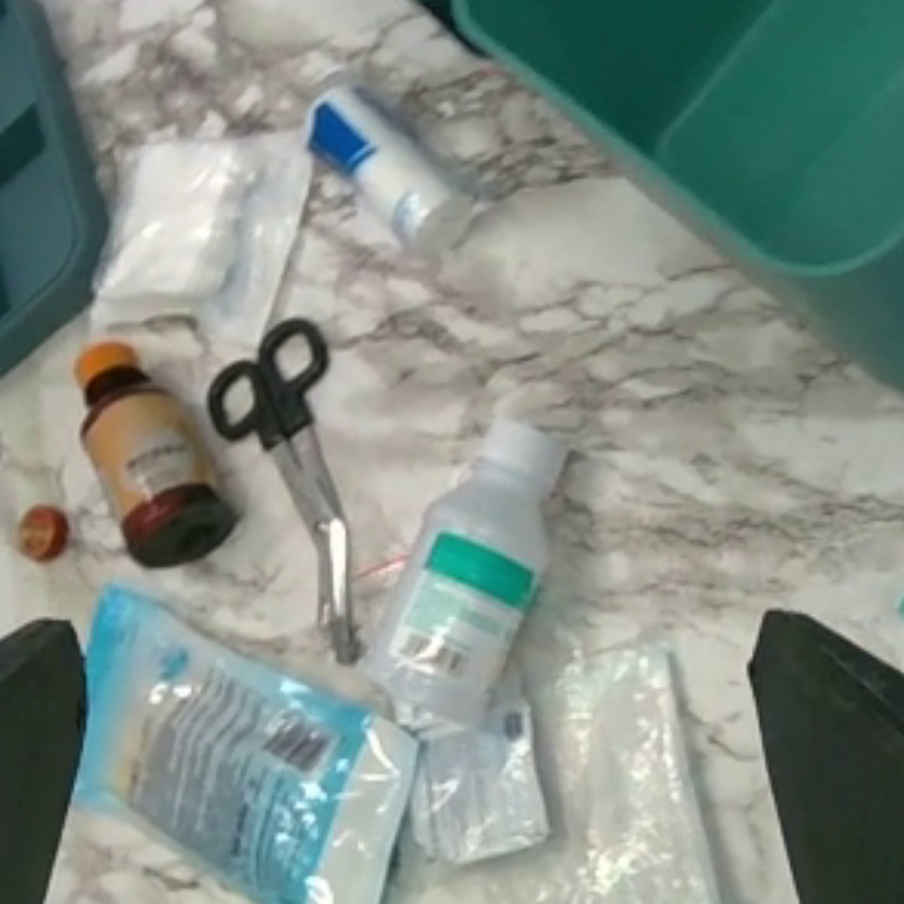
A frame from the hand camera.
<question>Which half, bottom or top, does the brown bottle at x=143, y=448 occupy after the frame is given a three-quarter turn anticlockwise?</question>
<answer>top</answer>
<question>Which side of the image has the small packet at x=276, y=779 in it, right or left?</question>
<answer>left</answer>
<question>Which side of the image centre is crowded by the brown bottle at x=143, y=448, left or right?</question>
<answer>left</answer>
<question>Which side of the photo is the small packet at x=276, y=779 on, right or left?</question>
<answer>left</answer>
